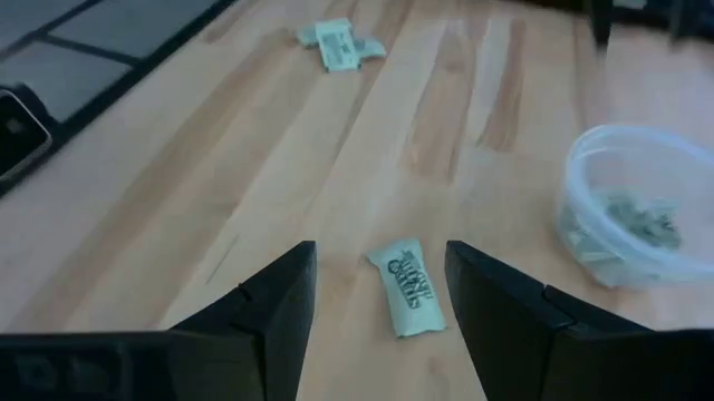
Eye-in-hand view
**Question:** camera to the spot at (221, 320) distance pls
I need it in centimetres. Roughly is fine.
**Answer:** 6 centimetres.

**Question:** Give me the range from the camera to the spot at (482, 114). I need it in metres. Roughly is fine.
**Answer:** Somewhere near 0.31 metres.

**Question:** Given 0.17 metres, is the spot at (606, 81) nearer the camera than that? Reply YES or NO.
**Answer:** NO.

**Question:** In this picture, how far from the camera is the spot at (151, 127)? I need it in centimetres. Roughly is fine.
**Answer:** It's roughly 28 centimetres from the lens.

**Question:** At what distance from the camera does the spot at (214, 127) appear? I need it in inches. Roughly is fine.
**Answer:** Looks like 11 inches.

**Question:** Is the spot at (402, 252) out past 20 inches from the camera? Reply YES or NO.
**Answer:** NO.

